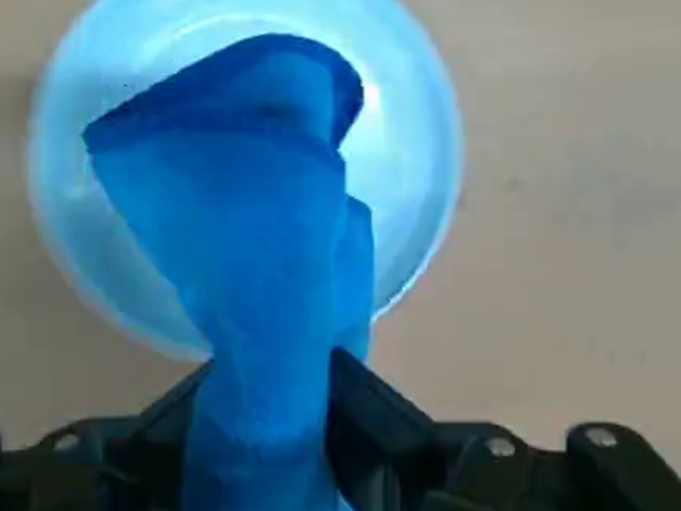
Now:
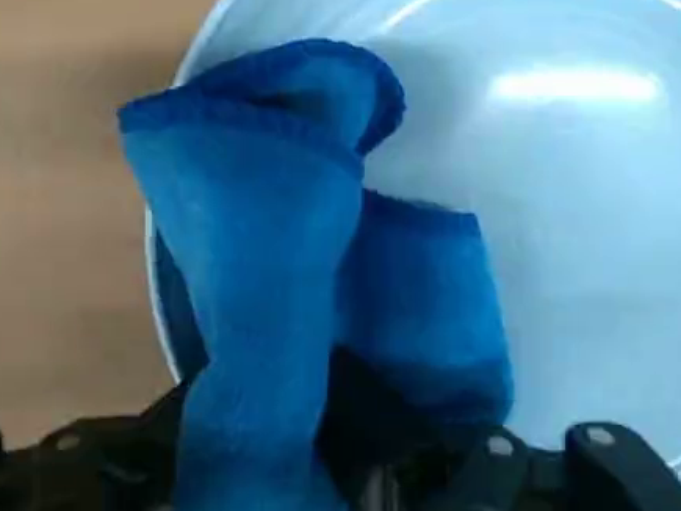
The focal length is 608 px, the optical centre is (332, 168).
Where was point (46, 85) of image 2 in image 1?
out of view
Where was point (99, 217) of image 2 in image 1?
out of view
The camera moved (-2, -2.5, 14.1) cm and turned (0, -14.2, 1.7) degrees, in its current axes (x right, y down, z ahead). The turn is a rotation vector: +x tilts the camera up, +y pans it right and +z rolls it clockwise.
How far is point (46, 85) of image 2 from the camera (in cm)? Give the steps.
Match in image 1: out of view, so can't triangulate
Estimated depth ≈ 17.2 cm
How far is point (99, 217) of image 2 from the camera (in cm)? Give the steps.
Match in image 1: out of view, so can't triangulate
Estimated depth ≈ 17.5 cm
